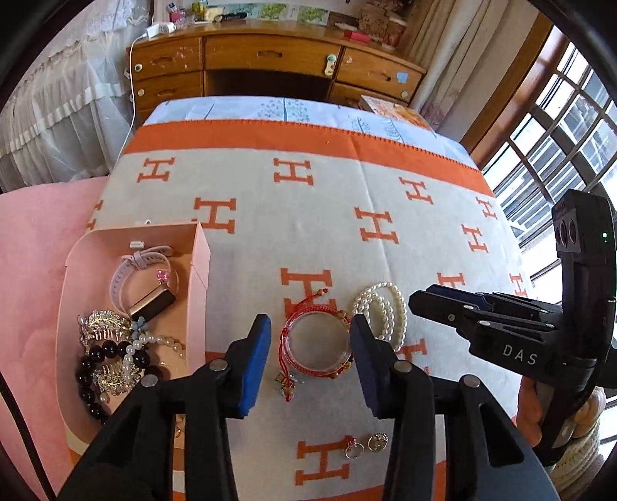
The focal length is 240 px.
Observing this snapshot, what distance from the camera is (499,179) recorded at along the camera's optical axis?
65.1cm

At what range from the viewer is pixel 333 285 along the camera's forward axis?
21.2 cm

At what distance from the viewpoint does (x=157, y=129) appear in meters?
0.27

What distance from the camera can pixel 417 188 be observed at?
0.987 ft

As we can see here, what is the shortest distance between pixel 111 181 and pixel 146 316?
202mm

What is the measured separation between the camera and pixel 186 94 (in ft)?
2.26

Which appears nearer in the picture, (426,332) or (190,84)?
(426,332)

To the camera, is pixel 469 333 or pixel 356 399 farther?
pixel 356 399

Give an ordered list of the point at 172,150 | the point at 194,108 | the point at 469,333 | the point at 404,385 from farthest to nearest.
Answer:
the point at 194,108
the point at 172,150
the point at 469,333
the point at 404,385

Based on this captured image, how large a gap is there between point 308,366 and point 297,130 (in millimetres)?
303

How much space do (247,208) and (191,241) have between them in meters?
0.07

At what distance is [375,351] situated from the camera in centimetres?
8.5

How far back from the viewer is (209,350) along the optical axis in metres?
0.17

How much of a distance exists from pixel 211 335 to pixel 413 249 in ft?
0.73

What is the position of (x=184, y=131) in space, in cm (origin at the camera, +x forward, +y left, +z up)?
(27.2, 17.7, 18.8)

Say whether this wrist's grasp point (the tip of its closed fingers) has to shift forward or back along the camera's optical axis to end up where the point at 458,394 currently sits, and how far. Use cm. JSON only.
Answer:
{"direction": "back", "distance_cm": 7.3}

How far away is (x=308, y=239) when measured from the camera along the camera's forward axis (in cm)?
22.9

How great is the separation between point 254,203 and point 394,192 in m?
0.18

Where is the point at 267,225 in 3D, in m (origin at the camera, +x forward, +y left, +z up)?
(0.227, 0.039, 0.035)

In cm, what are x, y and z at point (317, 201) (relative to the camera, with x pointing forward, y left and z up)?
(25.2, -1.1, 6.6)

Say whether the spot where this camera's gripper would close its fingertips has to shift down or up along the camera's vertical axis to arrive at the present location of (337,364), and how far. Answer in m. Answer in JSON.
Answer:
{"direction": "down", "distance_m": 0.048}

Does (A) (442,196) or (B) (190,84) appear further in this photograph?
(B) (190,84)

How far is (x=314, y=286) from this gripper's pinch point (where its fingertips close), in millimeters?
79

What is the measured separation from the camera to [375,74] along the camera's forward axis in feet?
2.17

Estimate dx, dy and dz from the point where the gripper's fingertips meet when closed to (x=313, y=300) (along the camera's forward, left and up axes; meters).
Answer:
(0.072, -0.006, 0.002)

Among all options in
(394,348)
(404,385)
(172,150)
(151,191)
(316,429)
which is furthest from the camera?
(172,150)

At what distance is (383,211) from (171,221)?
0.766 ft
